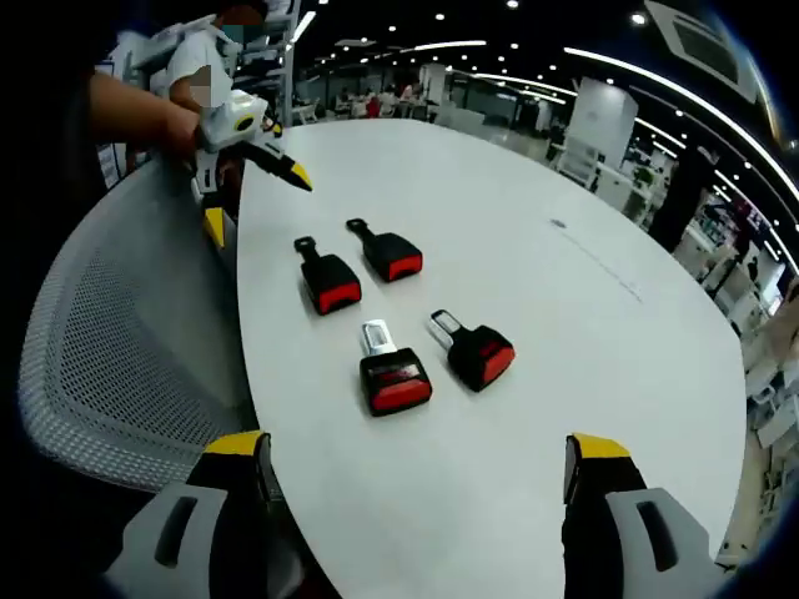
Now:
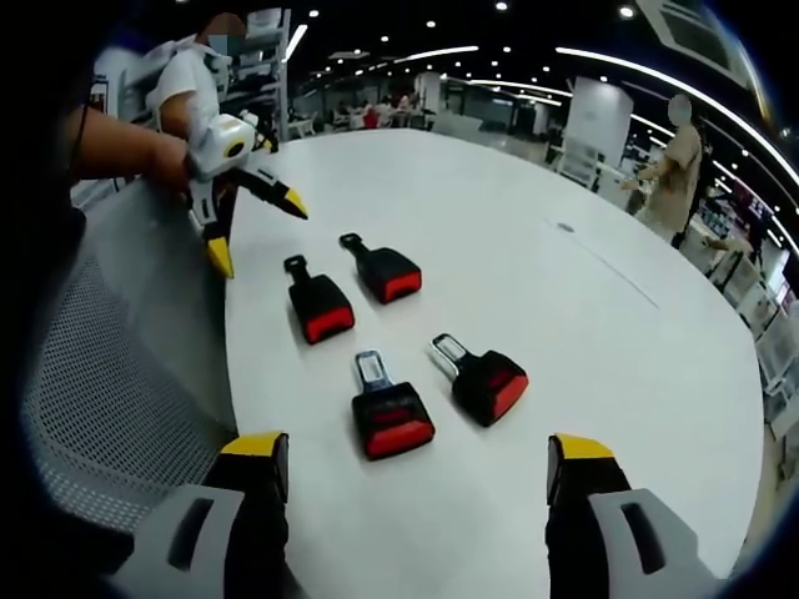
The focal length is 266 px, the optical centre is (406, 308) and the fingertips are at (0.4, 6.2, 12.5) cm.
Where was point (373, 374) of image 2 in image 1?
[378, 342]
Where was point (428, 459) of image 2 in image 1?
[425, 418]
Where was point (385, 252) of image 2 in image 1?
[389, 237]
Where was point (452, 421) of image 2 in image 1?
[447, 384]
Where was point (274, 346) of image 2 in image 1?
[287, 315]
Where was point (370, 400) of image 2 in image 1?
[376, 362]
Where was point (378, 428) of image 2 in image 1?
[383, 385]
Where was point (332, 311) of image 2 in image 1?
[341, 286]
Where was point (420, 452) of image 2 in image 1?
[418, 409]
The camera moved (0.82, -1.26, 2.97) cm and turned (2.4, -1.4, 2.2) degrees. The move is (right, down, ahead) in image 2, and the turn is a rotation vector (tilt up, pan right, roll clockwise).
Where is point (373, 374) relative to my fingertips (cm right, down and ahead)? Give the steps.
Match in image 1: (378, 342)
Lens distortion: too large to triangulate
Depth by eye ≈ 21.2 cm
Right of the camera ≈ -2.7 cm
Down from the camera ≈ 5.4 cm
From the fingertips = (right, down, depth) - fingertips = (-2.7, 5.4, 21.2) - (0.4, 6.2, 12.5) = (-3.1, -0.8, 8.7) cm
Would the fingertips close on that exact spot? no
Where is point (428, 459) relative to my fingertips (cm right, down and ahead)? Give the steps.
Match in image 1: (425, 418)
Lens distortion: too large to triangulate
Depth by eye ≈ 17.2 cm
Right of the camera ≈ 1.6 cm
Down from the camera ≈ 11.1 cm
From the fingertips = (right, down, depth) - fingertips = (1.6, 11.1, 17.2) - (0.4, 6.2, 12.5) = (1.2, 4.9, 4.7) cm
Would the fingertips close on that exact spot? no
